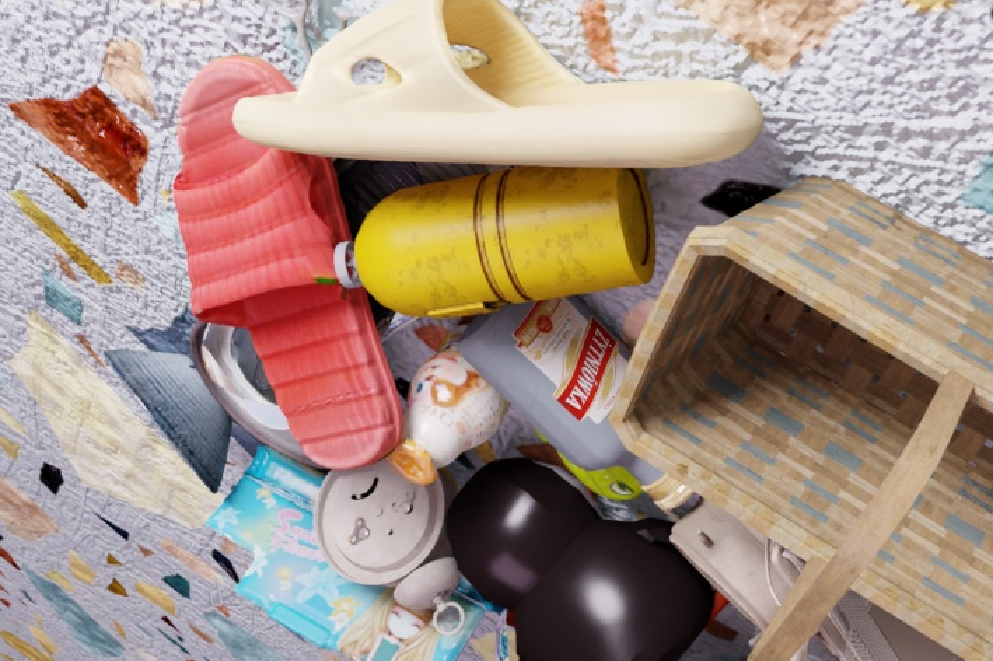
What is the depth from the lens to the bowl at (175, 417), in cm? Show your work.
Opposite edges: (110, 350), (218, 490)
Physical span across the view ≈ 13.5 cm
Span in pixels = √((218 − 110)² + (490 − 350)²) = 177 px
Focal length ≈ 1290 px
Distance = focal length × physical span / span in pixels = 1290 × 13.5 / 177 = 98.4 cm
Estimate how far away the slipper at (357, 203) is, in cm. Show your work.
Opposite edges: (422, 162), (266, 399)
Physical span across the view ≈ 17.1 cm
Span in pixels = √((422 − 266)² + (399 − 162)²) = 284 px
Distance = focal length × physical span / span in pixels = 1290 × 17.1 / 284 = 77.7 cm
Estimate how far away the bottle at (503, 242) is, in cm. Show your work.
Opposite edges: (355, 267), (653, 212)
Physical span across the view ≈ 15.7 cm
Span in pixels = √((653 − 355)² + (267 − 212)²) = 303 px
Distance = focal length × physical span / span in pixels = 1290 × 15.7 / 303 = 66.8 cm
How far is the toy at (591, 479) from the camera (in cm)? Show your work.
Opposite edges: (557, 462), (643, 488)
Physical span across the view ≈ 5.7 cm
Span in pixels = √((643 − 557)² + (488 − 462)²) = 90 px
Distance = focal length × physical span / span in pixels = 1290 × 5.7 / 90 = 81.7 cm
